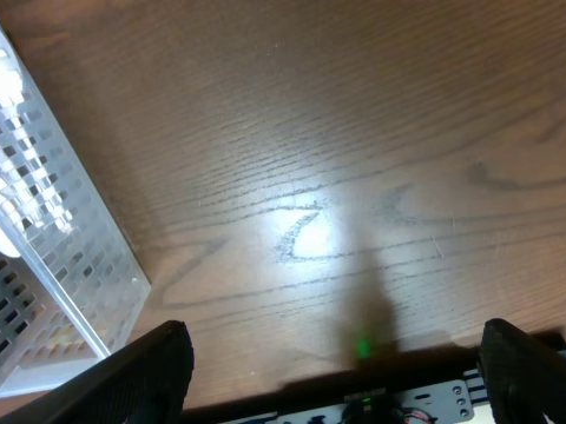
* **forward end effector travel left to the white basket at (27, 312):** 20.3 cm
* **lateral correction for the white basket at (27, 312):** Left
